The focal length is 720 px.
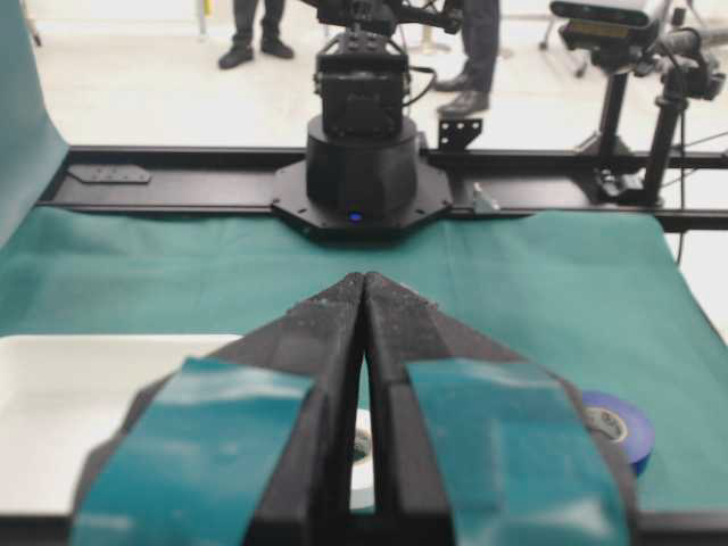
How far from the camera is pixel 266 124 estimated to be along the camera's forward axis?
2935mm

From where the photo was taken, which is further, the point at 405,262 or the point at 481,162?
the point at 481,162

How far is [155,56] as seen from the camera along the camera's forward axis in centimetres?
380.7

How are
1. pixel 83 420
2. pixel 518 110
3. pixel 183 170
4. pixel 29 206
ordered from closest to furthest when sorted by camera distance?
pixel 83 420 < pixel 29 206 < pixel 183 170 < pixel 518 110

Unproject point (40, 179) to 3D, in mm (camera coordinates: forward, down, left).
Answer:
(856, -105, 373)

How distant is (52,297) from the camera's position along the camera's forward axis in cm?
69.7

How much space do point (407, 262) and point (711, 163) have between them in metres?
0.474

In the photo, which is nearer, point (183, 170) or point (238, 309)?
point (238, 309)

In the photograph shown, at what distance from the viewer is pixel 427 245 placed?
30.41 inches

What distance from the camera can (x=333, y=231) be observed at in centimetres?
76.9

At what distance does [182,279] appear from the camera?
2.376 ft

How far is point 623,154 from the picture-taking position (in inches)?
37.28

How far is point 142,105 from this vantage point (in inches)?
123.13

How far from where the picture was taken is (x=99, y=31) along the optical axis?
14.060 ft

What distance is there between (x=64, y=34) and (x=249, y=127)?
1.975 meters

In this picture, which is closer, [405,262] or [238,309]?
[238,309]

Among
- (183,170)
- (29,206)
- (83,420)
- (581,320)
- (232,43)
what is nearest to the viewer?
(83,420)

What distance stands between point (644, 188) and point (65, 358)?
87.9cm

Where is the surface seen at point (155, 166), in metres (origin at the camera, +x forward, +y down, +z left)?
(0.945, -0.132, 0.261)

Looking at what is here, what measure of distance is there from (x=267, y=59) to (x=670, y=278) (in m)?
3.299

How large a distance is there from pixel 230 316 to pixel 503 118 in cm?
249.0

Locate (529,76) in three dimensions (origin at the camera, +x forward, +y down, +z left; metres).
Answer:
(3.457, -0.908, -0.823)

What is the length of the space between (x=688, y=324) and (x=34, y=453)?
0.665 metres
